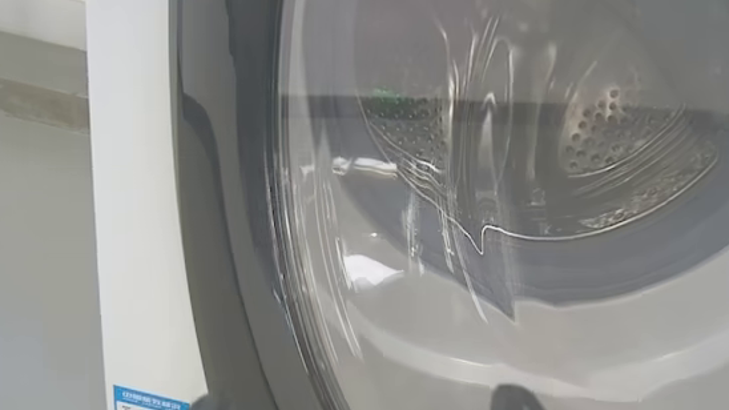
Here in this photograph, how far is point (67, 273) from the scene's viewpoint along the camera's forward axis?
84.1 cm

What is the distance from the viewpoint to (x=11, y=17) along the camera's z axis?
1266 millimetres

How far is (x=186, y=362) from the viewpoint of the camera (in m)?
0.497

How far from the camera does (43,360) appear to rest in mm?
698

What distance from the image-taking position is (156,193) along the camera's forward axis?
0.439 meters

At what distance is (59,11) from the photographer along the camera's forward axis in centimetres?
125.1

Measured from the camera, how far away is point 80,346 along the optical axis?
72.6cm

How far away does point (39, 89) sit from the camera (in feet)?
3.802
